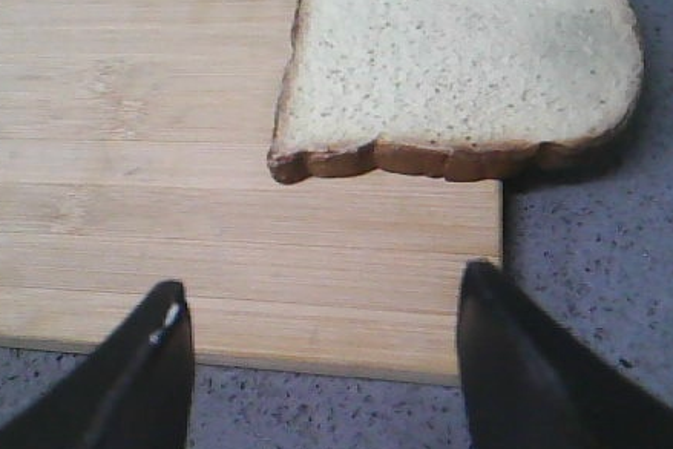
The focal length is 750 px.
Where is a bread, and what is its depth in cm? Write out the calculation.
Location: (462, 65)
Edges: (288, 67), (643, 64)
Apparent span = sqrt((643 - 288)^2 + (67 - 64)^2) = 355 px
Physical span: about 13.4 cm
Depth = focal length * physical span / apparent span = 750 * 13.4 / 355 = 28.3 cm
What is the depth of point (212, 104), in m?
0.322
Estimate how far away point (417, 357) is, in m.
0.246
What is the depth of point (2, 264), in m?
0.293
